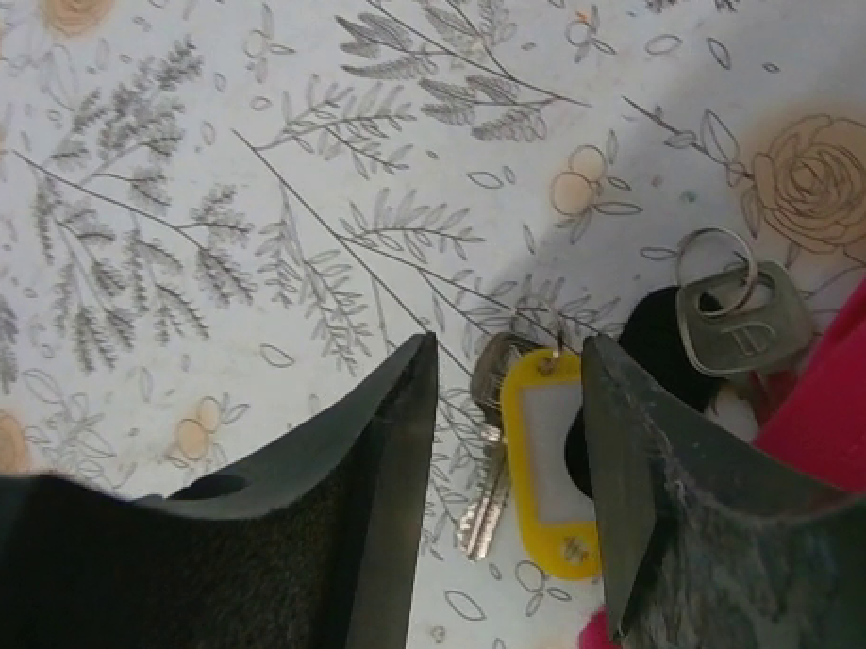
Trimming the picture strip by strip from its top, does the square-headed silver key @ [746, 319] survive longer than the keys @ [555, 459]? no
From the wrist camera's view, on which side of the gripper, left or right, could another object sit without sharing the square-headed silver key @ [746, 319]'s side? left
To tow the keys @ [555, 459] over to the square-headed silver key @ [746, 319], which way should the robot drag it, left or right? right
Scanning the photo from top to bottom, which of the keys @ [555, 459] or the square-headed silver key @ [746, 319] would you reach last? the keys
